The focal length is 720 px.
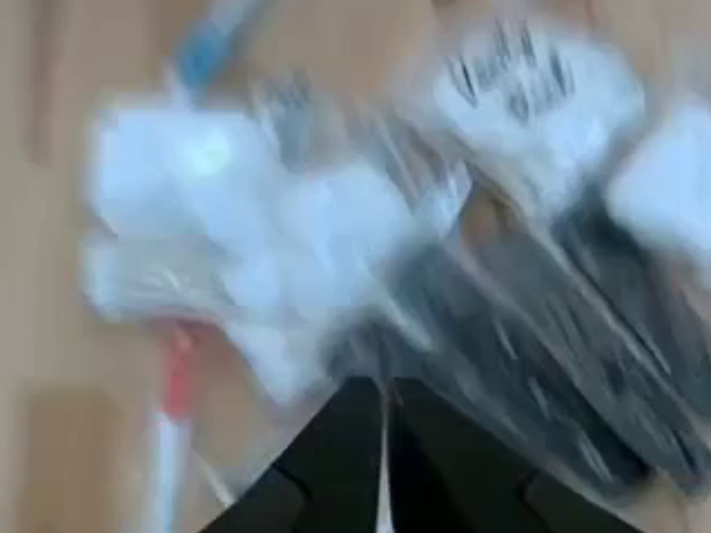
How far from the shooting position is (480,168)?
0.304 meters

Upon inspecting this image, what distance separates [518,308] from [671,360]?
6.6 centimetres

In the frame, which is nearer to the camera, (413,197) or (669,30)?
(413,197)

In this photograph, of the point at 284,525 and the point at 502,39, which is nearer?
the point at 284,525

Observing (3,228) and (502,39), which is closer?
(3,228)

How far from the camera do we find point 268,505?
2.57 inches

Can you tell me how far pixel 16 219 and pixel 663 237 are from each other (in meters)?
0.268

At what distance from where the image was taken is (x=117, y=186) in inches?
10.52

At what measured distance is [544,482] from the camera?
0.072 m

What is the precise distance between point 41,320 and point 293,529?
0.253m

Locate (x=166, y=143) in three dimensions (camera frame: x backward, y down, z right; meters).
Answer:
(-0.269, -0.046, -0.071)

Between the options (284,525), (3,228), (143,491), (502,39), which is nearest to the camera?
(284,525)

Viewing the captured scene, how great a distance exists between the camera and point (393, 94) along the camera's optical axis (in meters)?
0.332

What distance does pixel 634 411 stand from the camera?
28.1 centimetres

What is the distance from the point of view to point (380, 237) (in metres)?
0.271

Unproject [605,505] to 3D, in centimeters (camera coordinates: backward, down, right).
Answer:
(-27.5, 9.0, 9.3)

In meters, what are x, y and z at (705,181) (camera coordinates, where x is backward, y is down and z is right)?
(-0.306, -0.035, 0.143)

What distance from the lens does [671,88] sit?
0.344m

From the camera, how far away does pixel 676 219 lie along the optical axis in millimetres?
302

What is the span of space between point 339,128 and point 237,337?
111mm

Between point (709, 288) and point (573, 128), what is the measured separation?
0.088 m

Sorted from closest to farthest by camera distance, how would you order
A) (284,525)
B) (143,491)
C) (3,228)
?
(284,525) < (143,491) < (3,228)

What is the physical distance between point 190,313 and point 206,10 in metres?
0.156
